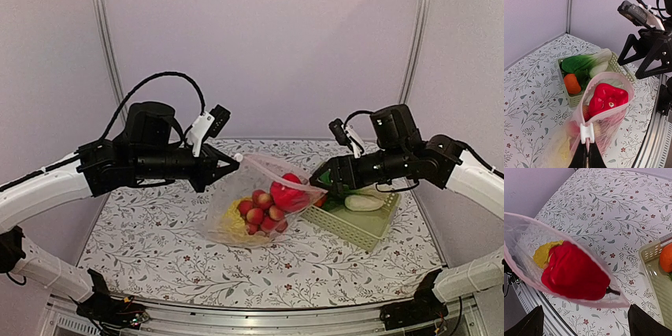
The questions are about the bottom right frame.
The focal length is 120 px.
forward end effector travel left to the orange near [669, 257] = 0.138 metres
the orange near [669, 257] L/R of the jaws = right
